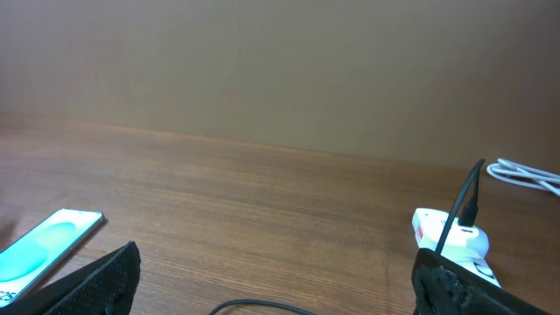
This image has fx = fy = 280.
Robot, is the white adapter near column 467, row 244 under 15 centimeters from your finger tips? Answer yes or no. No.
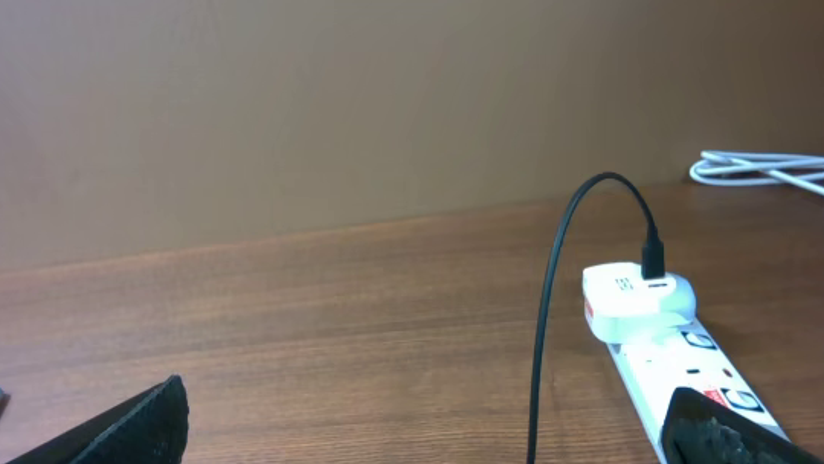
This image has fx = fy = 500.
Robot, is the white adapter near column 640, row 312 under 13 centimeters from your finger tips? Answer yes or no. No.
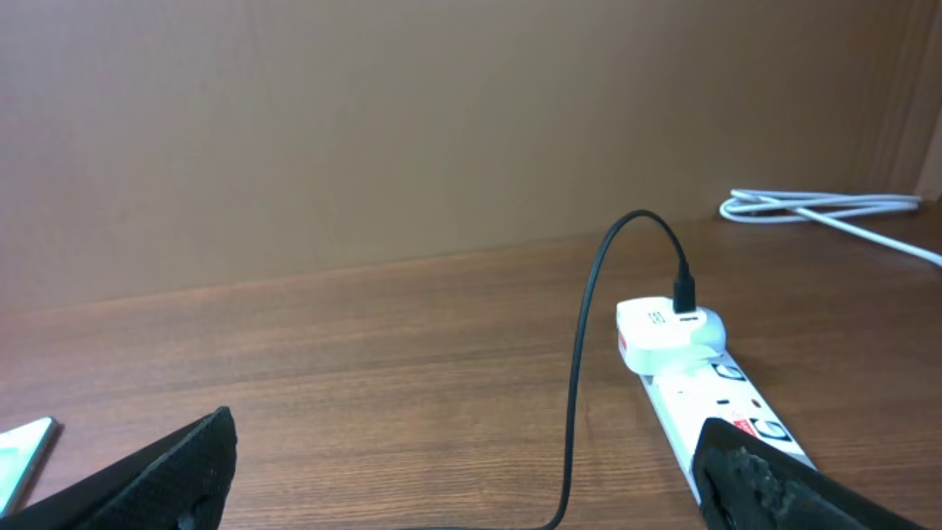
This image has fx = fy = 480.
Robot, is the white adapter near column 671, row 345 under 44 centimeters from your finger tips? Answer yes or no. Yes.
